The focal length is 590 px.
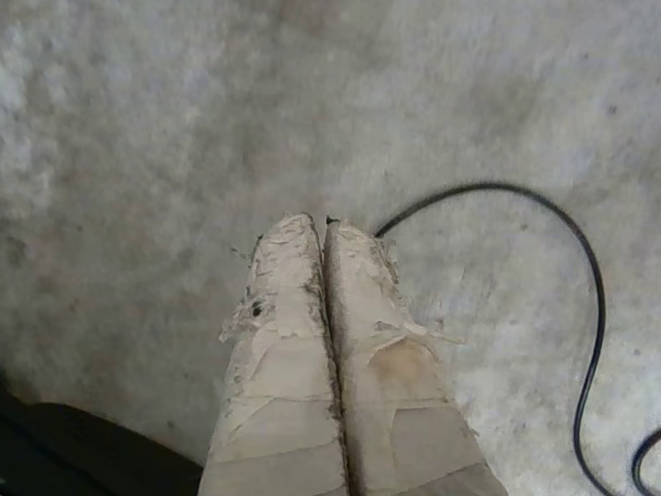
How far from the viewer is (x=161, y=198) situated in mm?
507

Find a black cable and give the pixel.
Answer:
[601,307]

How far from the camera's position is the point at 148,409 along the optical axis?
1.774ft

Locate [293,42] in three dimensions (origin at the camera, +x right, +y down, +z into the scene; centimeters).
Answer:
(-3.2, -16.8, 49.2)

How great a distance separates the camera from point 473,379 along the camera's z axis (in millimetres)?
554

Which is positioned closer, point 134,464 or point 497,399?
point 134,464

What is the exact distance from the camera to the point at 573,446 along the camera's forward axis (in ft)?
1.907

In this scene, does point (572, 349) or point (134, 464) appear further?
point (572, 349)

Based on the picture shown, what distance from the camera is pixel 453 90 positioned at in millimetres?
505

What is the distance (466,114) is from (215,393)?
0.332m

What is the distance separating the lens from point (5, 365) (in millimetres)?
525

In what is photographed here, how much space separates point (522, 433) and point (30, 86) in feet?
1.791

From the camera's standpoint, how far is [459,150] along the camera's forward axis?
514mm

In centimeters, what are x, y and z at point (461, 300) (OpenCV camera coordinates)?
(11.5, 4.7, 53.9)

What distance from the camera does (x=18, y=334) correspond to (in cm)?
52.1

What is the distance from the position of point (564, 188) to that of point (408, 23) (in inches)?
7.53

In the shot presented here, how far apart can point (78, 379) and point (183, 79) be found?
0.292 meters
